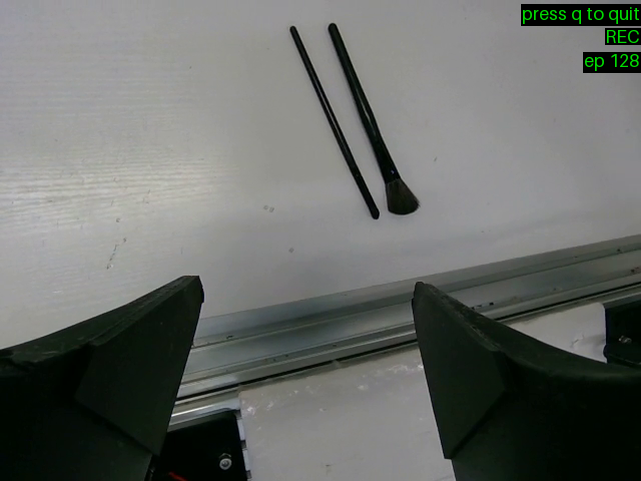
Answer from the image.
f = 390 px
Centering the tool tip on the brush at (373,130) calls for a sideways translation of 5.0 cm right.
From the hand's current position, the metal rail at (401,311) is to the right.
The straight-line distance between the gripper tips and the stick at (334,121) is 22.5 cm.
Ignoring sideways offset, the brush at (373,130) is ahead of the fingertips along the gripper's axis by 21.3 cm.
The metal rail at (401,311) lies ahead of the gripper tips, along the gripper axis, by 11.3 cm.
